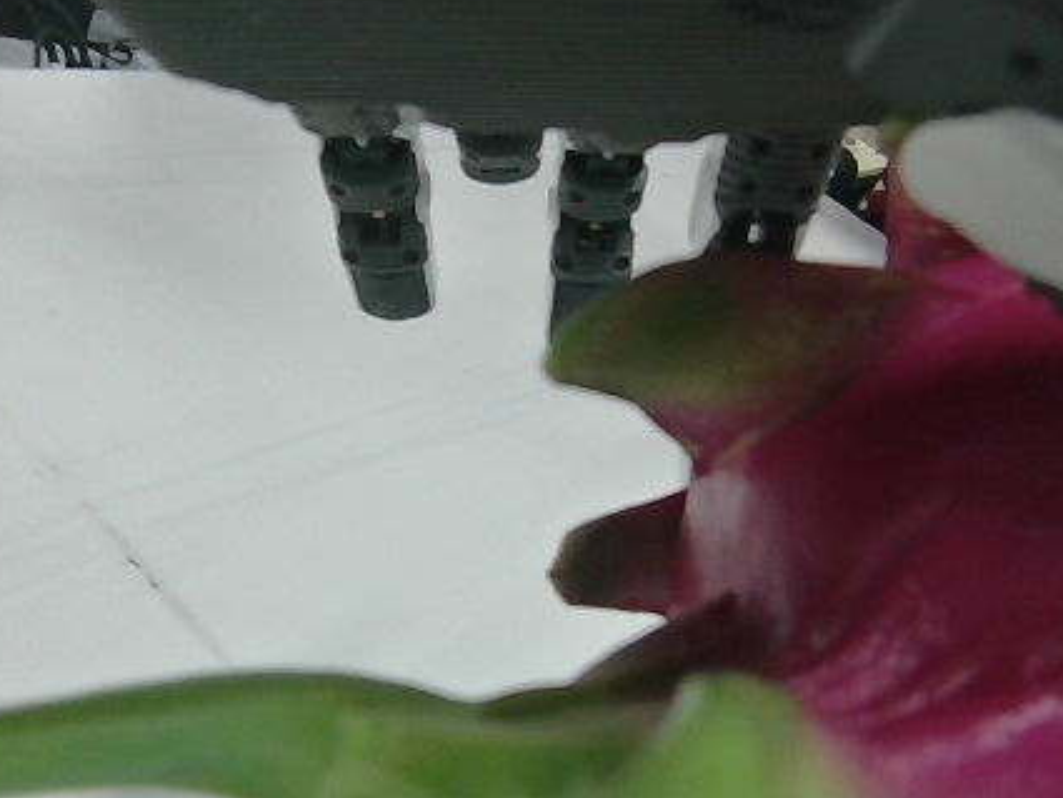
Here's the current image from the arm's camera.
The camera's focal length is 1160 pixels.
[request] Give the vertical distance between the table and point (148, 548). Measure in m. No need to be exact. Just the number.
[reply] 0.00
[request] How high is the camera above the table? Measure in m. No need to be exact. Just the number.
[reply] 0.36
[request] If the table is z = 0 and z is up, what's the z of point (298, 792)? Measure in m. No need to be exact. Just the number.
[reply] 0.24
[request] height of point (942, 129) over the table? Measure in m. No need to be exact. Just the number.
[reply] 0.35
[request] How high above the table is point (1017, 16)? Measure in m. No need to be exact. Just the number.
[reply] 0.36
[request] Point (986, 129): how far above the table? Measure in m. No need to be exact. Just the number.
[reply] 0.35
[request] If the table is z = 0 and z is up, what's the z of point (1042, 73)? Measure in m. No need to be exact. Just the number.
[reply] 0.36
